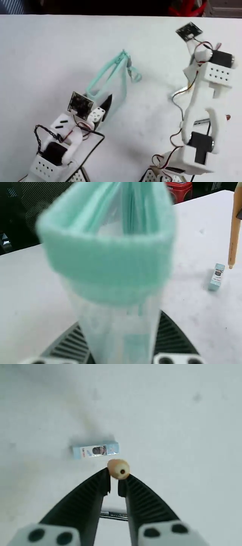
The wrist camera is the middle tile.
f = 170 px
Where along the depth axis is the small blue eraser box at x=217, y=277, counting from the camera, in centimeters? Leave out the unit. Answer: 28.6
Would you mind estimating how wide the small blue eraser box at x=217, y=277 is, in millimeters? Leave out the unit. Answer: 15
